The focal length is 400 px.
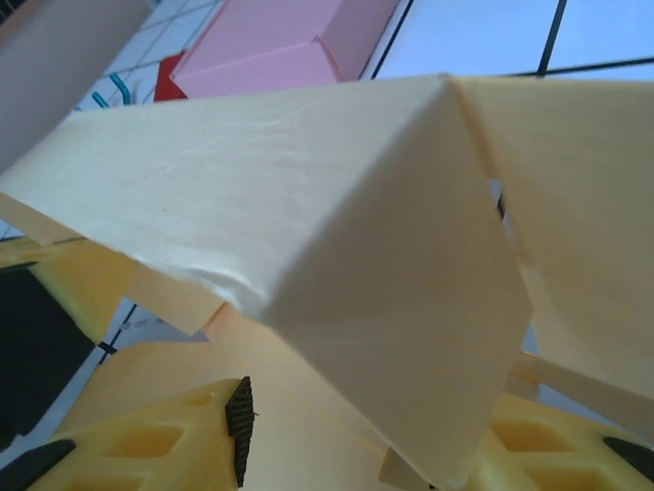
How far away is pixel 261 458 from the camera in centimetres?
16.0

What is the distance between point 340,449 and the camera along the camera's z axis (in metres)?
0.147

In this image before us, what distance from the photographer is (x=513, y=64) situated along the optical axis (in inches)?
8.02

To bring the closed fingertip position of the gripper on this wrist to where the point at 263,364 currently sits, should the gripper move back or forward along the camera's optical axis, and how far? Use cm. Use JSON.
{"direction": "forward", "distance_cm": 8.9}

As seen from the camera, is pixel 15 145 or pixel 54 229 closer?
pixel 54 229

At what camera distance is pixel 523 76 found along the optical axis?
7.74 inches

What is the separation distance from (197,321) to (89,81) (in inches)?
23.62

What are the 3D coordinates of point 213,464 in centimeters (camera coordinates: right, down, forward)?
(-2.0, 3.8, 7.0)

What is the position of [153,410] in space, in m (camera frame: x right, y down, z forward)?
(-0.032, 0.030, 0.074)

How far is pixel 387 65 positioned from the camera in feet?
0.838

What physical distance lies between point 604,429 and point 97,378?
0.249 m

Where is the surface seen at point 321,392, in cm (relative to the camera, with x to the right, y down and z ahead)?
(-0.2, 5.7, 16.2)

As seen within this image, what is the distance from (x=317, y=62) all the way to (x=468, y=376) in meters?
0.220

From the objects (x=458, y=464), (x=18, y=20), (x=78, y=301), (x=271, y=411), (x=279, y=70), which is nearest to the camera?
(x=458, y=464)

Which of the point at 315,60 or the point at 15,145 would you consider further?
the point at 15,145

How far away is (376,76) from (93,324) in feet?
0.692

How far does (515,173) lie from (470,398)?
3.6 cm

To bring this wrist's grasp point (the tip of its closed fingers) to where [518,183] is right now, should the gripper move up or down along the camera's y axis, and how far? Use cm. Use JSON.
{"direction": "up", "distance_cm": 4.5}

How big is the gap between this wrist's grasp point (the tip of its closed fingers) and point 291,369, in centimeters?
8.4

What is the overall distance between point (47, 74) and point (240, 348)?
62.0 cm

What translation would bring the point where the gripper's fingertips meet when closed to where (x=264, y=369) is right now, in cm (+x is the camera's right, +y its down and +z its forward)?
(-3.0, 1.9, 8.8)

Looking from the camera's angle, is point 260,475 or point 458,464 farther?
point 260,475

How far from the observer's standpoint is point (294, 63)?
246mm

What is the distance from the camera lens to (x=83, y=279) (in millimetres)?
140

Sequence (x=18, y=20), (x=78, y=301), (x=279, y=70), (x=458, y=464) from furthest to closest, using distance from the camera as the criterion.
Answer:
(x=18, y=20), (x=279, y=70), (x=78, y=301), (x=458, y=464)

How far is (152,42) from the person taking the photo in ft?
1.790

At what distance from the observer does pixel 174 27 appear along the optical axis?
534 millimetres
